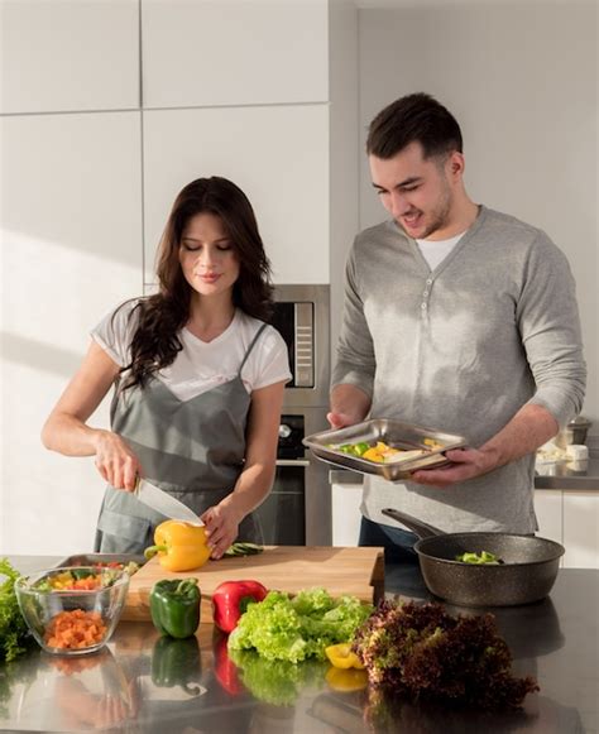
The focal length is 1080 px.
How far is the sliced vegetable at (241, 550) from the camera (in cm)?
216.2
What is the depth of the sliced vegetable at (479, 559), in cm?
189.6
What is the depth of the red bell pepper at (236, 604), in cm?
181.4
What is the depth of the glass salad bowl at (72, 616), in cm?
171.6
